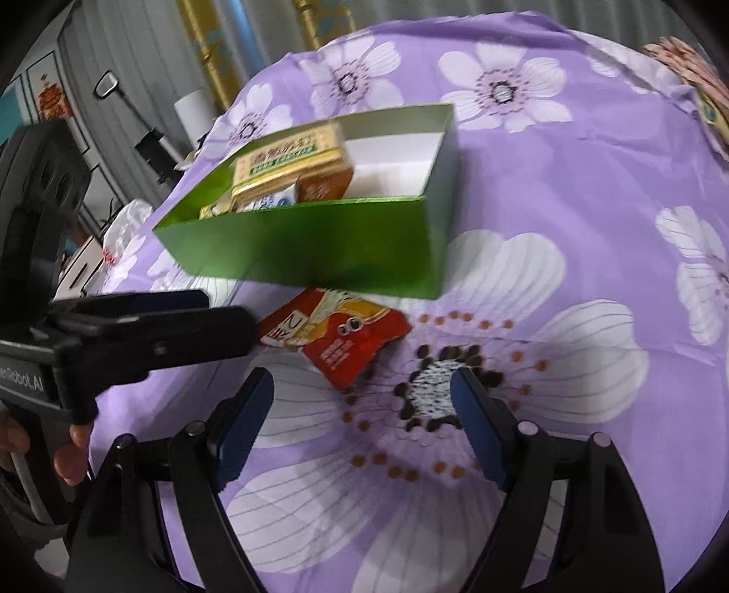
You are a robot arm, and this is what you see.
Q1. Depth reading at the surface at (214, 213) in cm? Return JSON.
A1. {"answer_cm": 23.1}

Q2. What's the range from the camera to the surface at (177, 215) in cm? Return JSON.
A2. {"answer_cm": 24.3}

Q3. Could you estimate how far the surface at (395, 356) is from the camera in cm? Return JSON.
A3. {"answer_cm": 14.9}

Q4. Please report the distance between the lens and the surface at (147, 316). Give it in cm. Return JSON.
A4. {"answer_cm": 6.5}

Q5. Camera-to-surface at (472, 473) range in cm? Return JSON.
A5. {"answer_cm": 9.9}

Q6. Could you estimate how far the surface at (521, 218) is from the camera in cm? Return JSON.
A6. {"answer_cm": 19.5}

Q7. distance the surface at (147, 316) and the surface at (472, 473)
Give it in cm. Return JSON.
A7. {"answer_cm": 13.7}

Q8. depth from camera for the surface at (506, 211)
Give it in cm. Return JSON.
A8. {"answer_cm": 20.4}

